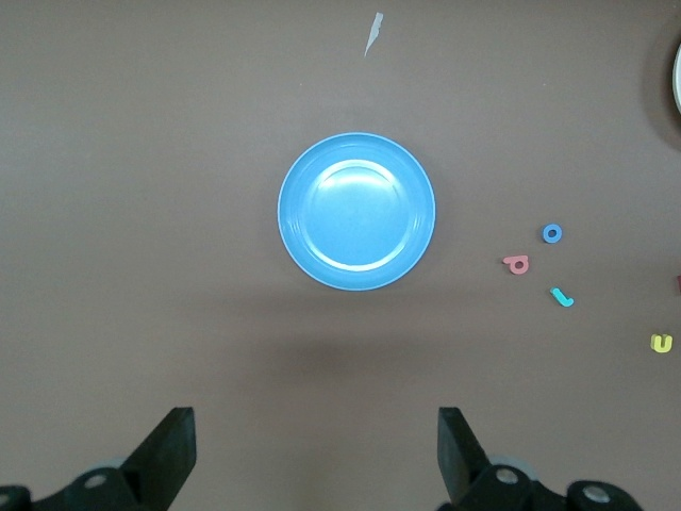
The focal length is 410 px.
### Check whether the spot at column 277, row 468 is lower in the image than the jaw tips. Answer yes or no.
Yes

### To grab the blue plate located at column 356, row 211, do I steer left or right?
right

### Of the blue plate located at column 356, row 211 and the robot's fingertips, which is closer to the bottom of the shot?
The robot's fingertips

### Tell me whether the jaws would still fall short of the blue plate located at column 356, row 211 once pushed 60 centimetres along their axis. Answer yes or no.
No

